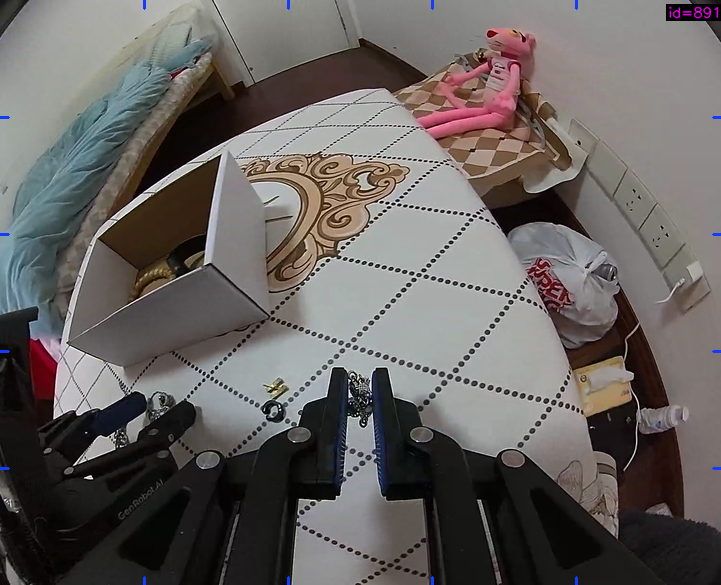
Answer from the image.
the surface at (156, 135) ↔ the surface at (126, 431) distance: 1035 mm.
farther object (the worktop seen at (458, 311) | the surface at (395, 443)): The worktop seen at (458, 311).
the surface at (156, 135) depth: 761 mm.
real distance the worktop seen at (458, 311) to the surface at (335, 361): 79 mm.
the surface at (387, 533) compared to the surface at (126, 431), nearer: The surface at (387, 533).
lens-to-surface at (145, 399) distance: 182 mm.
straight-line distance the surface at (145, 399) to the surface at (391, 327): 203 mm.
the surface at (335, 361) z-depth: 173 mm.
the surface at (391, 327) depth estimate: 176 mm.
